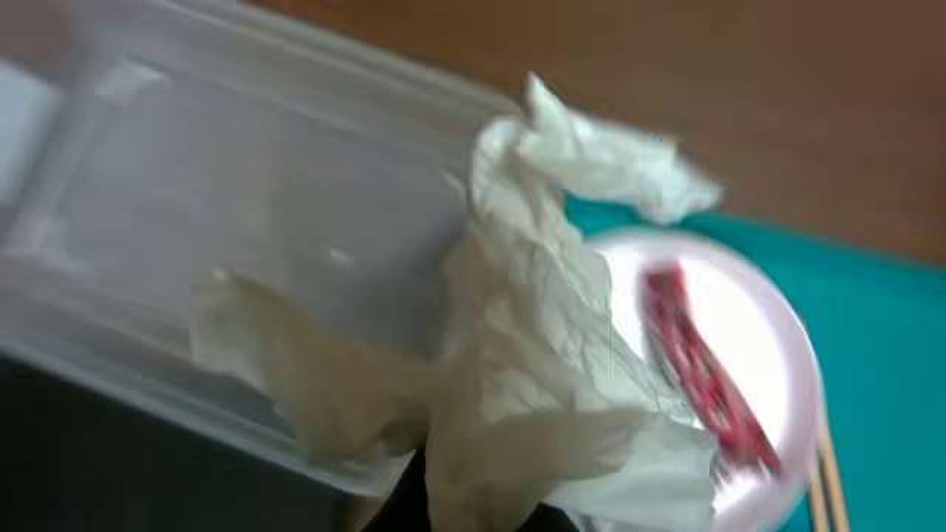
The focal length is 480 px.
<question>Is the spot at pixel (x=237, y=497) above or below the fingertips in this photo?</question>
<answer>below</answer>
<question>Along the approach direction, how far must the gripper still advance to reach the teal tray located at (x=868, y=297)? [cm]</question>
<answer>17.8</answer>
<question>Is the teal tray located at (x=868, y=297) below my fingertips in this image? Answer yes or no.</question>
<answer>no</answer>
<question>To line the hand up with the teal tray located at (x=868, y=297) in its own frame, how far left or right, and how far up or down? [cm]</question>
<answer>23.7 to the right, 7.0 down</answer>
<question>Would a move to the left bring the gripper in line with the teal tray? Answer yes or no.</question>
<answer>no</answer>
